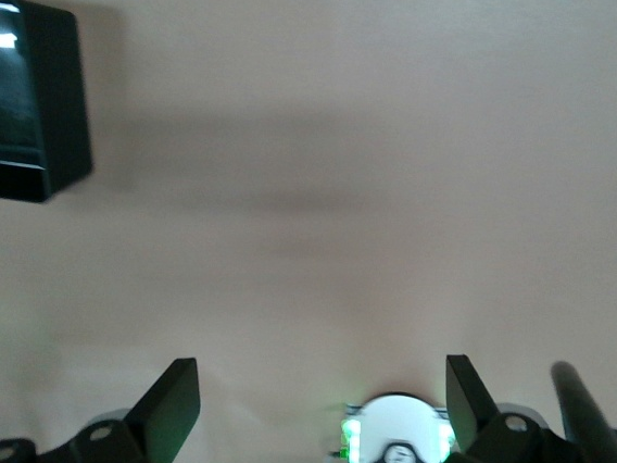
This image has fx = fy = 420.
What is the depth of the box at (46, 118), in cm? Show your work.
Real size: about 23.6 cm
Endpoints: (46, 5), (46, 199)
Apparent size = 199 - 5 = 194 px
Distance from the camera = focal length * real size / apparent size = 420 * 23.6 / 194 = 51.1 cm
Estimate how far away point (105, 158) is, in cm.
61.9
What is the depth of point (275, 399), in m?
0.757
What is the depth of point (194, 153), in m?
0.602
